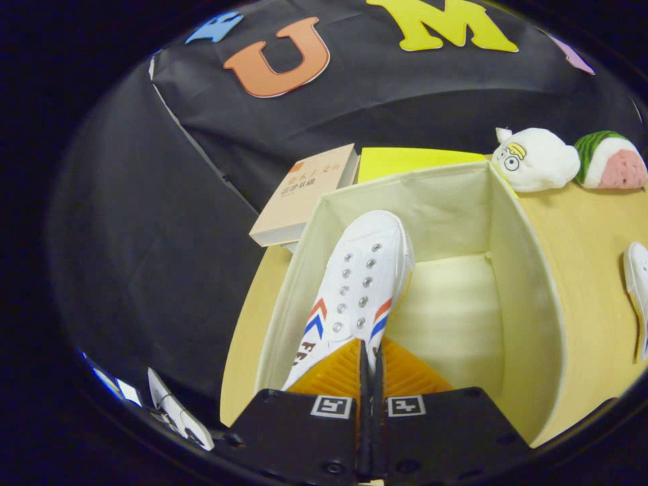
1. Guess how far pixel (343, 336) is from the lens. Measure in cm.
13.1 centimetres
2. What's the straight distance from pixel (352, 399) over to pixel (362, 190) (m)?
0.216 metres
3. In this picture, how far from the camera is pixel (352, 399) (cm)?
6.3 centimetres
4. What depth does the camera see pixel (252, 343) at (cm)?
33.6 centimetres
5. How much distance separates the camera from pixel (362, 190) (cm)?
22.7 centimetres
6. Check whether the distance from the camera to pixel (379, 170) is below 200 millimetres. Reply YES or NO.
NO
